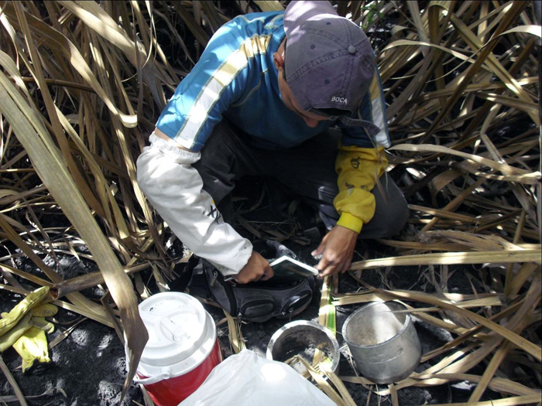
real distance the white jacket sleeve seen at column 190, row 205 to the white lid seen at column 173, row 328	0.30 m.
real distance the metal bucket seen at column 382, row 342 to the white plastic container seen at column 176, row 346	0.47 m.
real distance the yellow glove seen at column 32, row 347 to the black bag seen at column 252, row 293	0.55 m.
